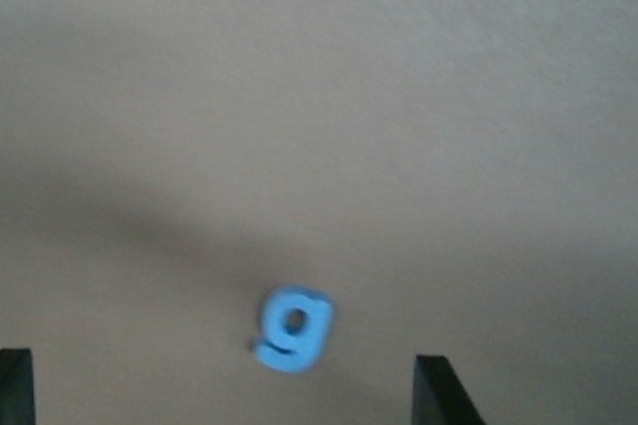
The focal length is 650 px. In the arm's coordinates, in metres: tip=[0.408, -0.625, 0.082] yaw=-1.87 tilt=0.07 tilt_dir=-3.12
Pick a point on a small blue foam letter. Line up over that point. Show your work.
Small blue foam letter: pixel (295, 322)
Going straight down, the gripper lands at: (233, 266)
Offset right in the image ≈ 0.024 m
Offset up in the image ≈ -0.024 m
Image right, in the arm's axes = (cos(yaw), sin(yaw)) = (cos(-1.87), sin(-1.87)) = (-0.295, -0.956)
Image up, in the arm's axes = (-sin(yaw), cos(yaw)) = (0.956, -0.295)
Move = offset right * image right + offset up * image up = 0.024 * (-0.295, -0.956) + (-0.024) * (0.956, -0.295) = (-0.030, -0.016) m
Goal = tip + move = (0.408, -0.625) + (-0.030, -0.016) = (0.378, -0.641) m
Length of the move = sqrt((-0.030)^2 + (-0.016)^2) = 0.034 m
Lined up before the move (within 0.02 m)? 0.034 >= 0.02, so no
